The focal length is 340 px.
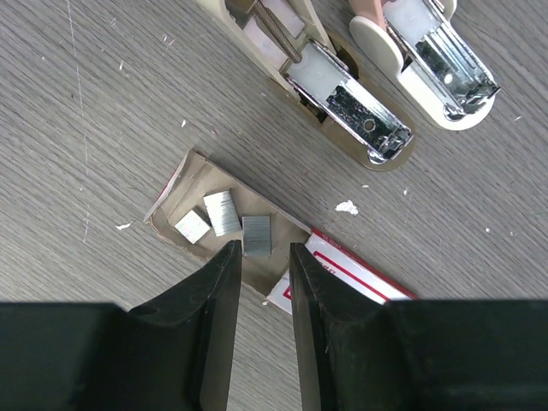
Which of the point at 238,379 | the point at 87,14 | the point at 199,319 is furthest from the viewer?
the point at 238,379

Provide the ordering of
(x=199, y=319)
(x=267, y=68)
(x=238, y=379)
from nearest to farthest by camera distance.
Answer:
(x=199, y=319) < (x=267, y=68) < (x=238, y=379)

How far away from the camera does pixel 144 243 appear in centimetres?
16.3

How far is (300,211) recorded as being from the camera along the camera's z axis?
0.515ft

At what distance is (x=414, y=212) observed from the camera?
0.156 meters

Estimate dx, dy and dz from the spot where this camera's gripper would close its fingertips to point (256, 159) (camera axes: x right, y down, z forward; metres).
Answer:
(-0.004, -0.040, 0.002)

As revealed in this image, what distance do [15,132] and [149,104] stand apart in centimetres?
6.3

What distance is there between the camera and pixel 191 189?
154mm

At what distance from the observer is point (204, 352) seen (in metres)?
0.065

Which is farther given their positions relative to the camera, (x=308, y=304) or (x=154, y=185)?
(x=154, y=185)

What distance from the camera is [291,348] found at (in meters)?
0.177

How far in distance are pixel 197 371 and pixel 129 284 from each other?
0.123m

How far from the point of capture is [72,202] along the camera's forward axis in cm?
15.8

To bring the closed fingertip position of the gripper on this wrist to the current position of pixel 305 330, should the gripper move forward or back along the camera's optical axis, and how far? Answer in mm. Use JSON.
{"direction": "back", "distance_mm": 62}

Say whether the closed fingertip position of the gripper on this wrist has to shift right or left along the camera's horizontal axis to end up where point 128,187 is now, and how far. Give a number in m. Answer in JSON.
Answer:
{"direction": "left", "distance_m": 0.063}

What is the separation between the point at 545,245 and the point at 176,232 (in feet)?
0.579

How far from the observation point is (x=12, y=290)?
0.560 ft

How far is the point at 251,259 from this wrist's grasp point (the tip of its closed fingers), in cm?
1.5

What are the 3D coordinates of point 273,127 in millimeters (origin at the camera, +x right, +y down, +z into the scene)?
(2, -36, 147)

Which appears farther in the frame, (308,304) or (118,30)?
(118,30)

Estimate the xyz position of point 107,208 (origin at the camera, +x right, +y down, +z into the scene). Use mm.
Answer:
(-77, 0, 158)

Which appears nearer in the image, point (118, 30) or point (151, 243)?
point (118, 30)

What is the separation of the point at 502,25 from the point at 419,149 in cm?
5.7

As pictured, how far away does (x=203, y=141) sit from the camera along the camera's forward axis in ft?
0.489

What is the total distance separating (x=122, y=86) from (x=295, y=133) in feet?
0.253

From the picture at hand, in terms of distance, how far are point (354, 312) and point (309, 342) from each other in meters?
0.013

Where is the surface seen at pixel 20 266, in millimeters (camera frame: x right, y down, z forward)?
(-125, 29, 167)
